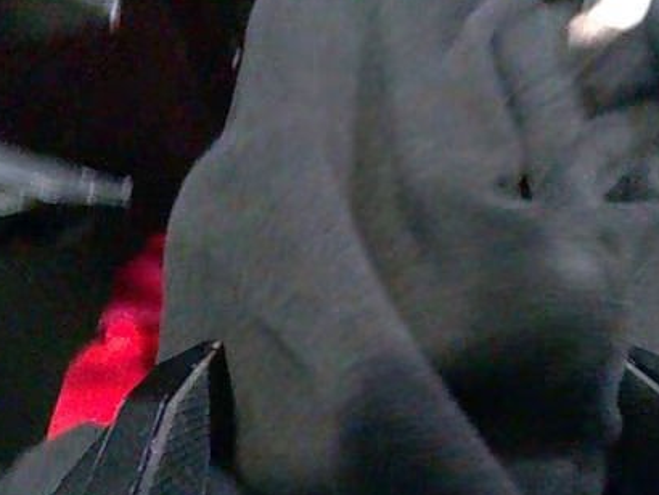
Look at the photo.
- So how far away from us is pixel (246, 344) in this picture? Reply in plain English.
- It's roughly 0.102 metres from the lens.
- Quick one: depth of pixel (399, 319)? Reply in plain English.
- The camera is 0.090 metres from pixel (399, 319).
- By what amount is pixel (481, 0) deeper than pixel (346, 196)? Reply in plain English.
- By about 0.025 metres.
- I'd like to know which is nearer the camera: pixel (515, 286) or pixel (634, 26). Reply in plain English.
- Going with pixel (515, 286).
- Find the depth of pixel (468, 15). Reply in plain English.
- 0.126 metres or so.
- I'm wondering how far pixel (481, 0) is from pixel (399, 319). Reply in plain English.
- They're about 0.073 metres apart.
